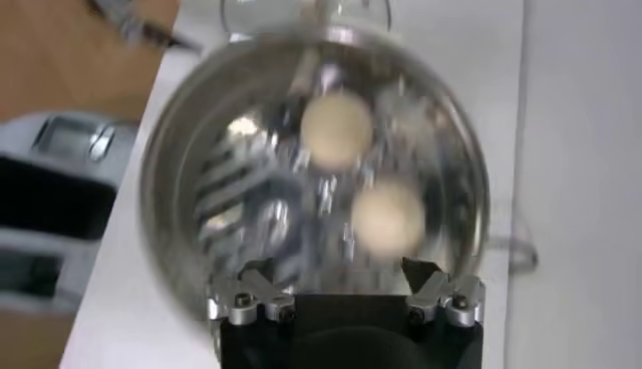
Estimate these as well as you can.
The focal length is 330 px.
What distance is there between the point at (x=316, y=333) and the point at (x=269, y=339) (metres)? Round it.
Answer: 0.02 m.
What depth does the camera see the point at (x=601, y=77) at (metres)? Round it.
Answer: 0.48 m.
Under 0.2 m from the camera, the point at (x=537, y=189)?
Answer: No.
